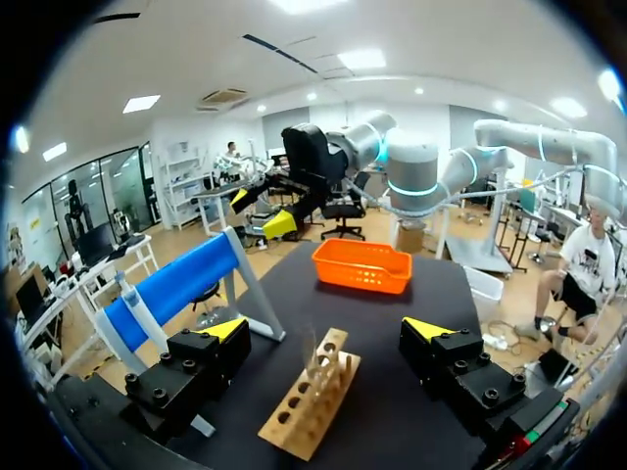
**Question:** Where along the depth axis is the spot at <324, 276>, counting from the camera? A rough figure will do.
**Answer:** Looks like 64 centimeters.

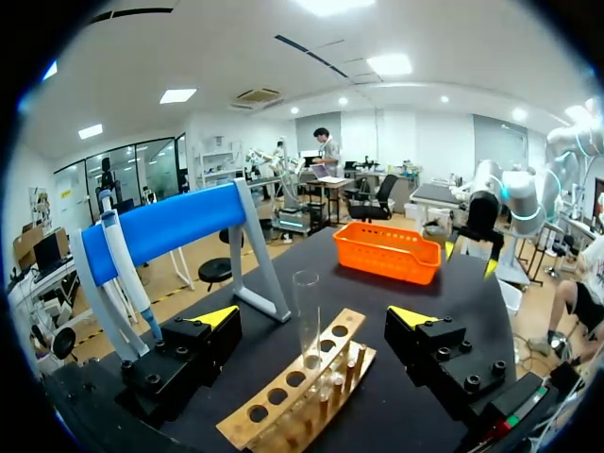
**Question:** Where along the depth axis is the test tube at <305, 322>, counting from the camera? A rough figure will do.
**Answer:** Looks like 17 centimeters.

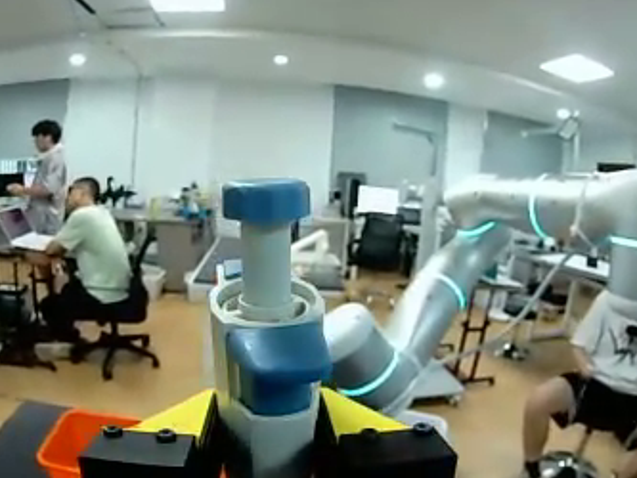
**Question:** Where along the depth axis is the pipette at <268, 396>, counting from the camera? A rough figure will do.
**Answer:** Looks like 8 centimeters.

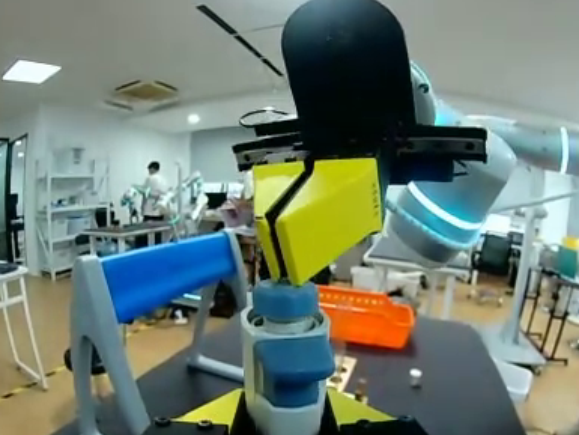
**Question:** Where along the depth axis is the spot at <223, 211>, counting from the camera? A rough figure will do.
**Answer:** Looks like 304 centimeters.

